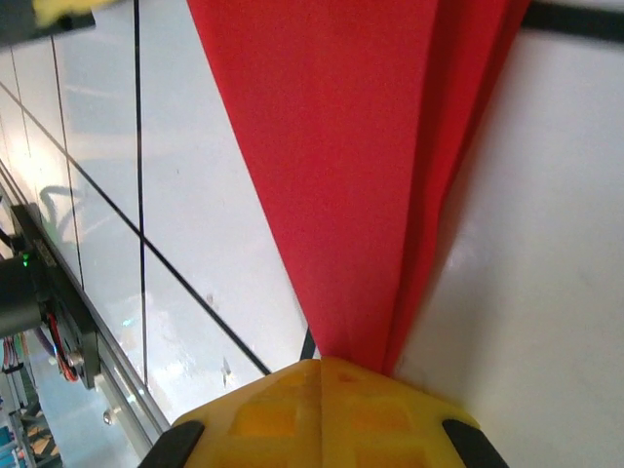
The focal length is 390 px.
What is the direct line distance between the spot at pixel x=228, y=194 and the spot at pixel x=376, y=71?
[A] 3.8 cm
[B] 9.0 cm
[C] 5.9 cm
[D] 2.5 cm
C
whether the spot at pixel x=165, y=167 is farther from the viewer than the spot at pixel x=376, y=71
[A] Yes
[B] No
A
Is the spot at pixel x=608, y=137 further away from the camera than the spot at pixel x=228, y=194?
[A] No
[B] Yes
A
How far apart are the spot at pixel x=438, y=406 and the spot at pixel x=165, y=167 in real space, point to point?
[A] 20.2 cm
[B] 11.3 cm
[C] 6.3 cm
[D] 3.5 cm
B
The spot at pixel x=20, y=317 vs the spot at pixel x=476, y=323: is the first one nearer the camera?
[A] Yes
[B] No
B
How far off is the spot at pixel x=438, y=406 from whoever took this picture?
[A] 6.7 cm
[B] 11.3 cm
A
